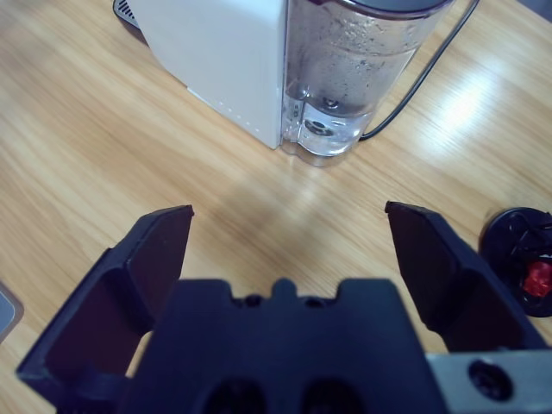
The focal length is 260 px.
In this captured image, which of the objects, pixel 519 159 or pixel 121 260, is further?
pixel 519 159

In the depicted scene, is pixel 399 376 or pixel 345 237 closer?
pixel 399 376

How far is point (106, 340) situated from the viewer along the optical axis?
68mm

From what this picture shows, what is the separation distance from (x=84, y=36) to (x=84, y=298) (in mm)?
398

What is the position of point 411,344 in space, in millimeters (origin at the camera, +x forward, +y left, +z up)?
(45, -23, -22)

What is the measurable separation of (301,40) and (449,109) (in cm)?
24.4

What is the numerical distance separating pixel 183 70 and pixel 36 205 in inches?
7.99

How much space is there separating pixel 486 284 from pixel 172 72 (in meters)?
0.34

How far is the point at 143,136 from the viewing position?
0.28 m

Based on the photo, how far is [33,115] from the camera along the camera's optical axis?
278 millimetres

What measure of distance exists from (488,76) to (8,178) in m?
0.57

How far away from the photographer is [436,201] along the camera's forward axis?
0.898 feet

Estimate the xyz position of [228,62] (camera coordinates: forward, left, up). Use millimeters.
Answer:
(199, 43, 122)

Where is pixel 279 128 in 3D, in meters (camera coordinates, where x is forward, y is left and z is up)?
(0.243, 0.003, 0.087)

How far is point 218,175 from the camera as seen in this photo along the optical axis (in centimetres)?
27.0

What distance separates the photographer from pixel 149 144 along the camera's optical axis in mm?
275

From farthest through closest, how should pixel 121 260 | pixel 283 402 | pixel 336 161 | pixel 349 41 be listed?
pixel 336 161 → pixel 349 41 → pixel 121 260 → pixel 283 402

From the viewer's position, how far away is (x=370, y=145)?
286 millimetres

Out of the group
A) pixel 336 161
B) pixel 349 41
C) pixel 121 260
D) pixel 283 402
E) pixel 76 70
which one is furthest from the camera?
pixel 76 70

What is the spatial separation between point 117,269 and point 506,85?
44.6 centimetres

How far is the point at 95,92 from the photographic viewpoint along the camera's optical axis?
11.31 inches

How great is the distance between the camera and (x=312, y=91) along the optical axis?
0.18 meters

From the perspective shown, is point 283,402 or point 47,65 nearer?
point 283,402
